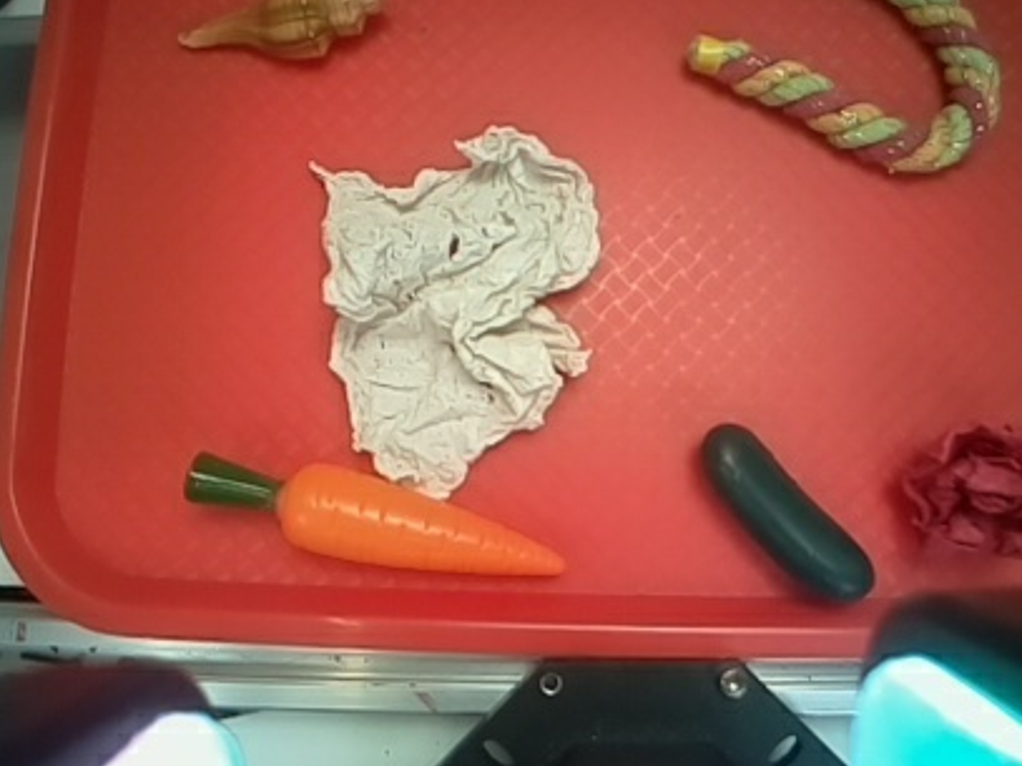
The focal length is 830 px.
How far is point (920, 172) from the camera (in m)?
0.298
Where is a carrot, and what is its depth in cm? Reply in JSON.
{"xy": [415, 516], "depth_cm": 27.6}
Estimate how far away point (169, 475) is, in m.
0.289
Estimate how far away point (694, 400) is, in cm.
29.1
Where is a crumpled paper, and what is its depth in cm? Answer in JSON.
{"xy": [453, 302], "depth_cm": 27.4}
